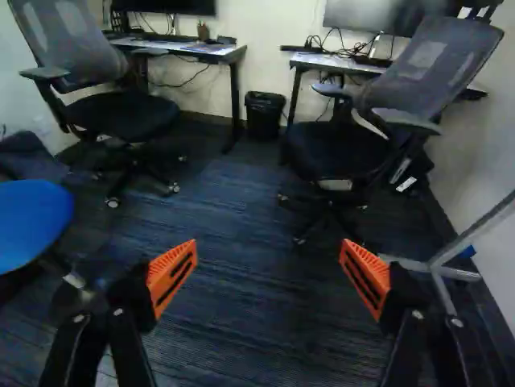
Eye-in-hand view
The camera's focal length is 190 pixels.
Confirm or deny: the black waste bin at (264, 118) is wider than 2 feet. No.
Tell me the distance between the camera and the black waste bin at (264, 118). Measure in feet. 6.0 feet.
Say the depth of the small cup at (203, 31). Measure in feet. 5.2 feet.
